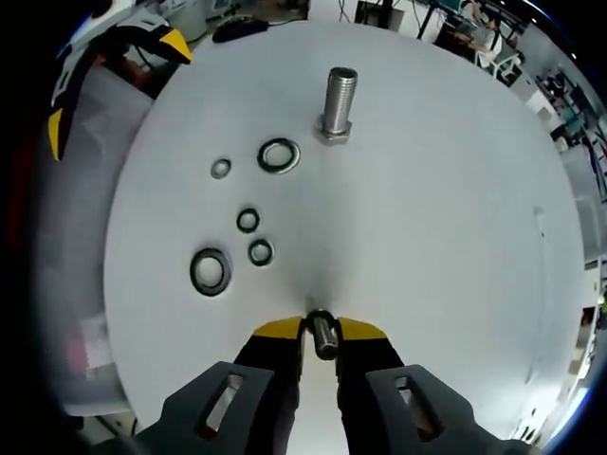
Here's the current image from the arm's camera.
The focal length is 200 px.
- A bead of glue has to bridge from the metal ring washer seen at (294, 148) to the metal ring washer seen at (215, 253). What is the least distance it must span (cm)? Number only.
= 7.0
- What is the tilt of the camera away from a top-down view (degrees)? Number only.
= 14
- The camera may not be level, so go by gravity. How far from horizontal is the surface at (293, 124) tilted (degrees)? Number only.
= 0
